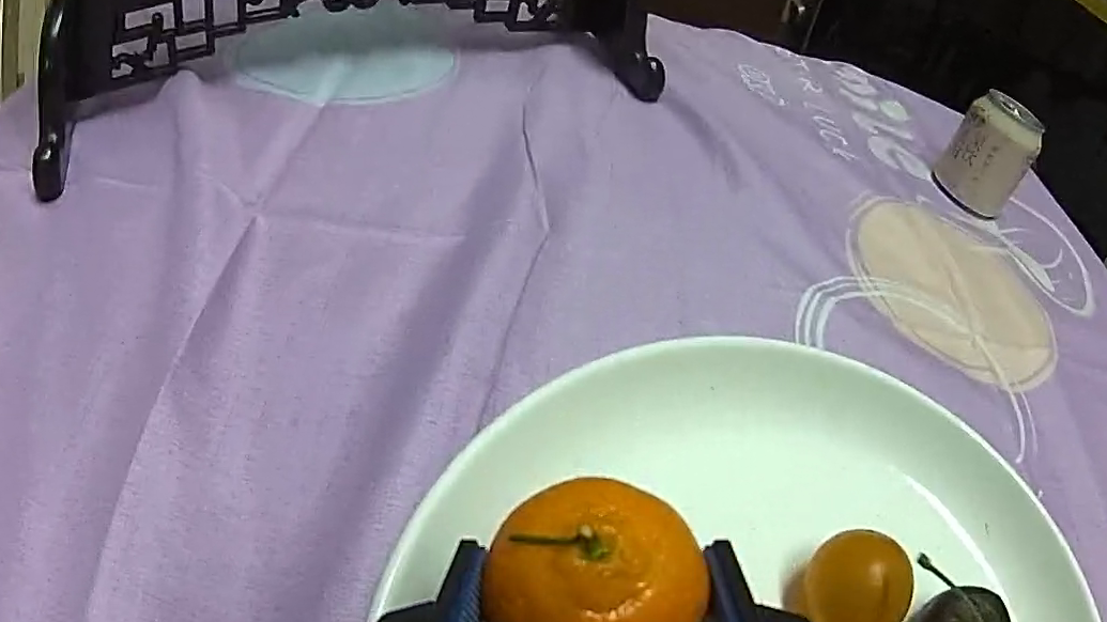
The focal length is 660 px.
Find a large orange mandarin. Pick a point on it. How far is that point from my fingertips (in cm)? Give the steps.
Where the fingertips would meet: at (590, 559), depth ≈ 13.1 cm
Large orange mandarin: at (594, 586), depth ≈ 9.7 cm
Forward = object depth - fingertip depth = 9.7 - 13.1 = -3.4 cm
Right of the fingertips ≈ 0.1 cm
Down from the fingertips ≈ -0.5 cm
Distance = sqrt(forward^2 + right^2 + down^2) = sqrt((-3.4)^2 + 0.1^2 + (-0.5)^2) = 3.4 cm
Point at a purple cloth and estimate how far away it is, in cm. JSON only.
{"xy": [110, 351], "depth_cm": 20.0}
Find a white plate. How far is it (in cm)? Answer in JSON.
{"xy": [805, 394], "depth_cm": 23.0}
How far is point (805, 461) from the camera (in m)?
0.229
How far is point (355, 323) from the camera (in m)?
0.236
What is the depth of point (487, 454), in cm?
17.6
